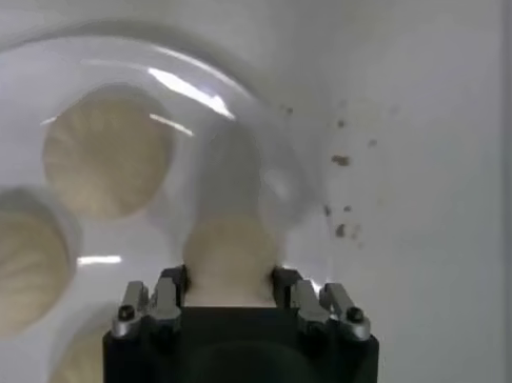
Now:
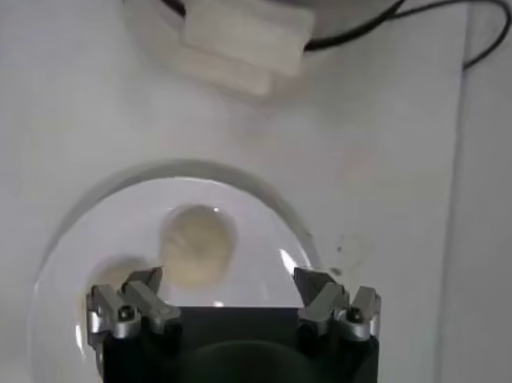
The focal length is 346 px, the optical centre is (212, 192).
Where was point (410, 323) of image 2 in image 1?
[461, 220]
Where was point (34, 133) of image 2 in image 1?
out of view
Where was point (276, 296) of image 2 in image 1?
[251, 211]
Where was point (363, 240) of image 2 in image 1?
[375, 107]
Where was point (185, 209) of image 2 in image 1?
[79, 98]
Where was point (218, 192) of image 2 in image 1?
[122, 56]
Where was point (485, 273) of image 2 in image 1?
out of view
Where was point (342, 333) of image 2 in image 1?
on the gripper
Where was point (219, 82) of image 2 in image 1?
out of view
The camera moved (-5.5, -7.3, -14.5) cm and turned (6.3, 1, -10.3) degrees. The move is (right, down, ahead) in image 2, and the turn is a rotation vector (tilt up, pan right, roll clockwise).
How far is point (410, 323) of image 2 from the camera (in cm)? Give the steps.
Match in image 1: (461, 220)
Lens distortion: small
Corrected for the turn = (461, 220) rotated by (-6.3, -1, 10.3) degrees = (445, 302)
Parallax in x = 445 − 410 = 35 px
Pixels from centre = 445 − 212 = 233 px
Depth = (focal length × move right − pixels from centre × move ahead) ÷ parallax = (346 × (-5.5) − 233 × (-14.5)) ÷ 35 = (-1903 − (-3378.5)) ÷ 35 = 1475.5 ÷ 35 = 42.2 cm
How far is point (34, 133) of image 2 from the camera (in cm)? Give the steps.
Match in image 1: out of view, so can't triangulate
Depth by eye ≈ 38.0 cm
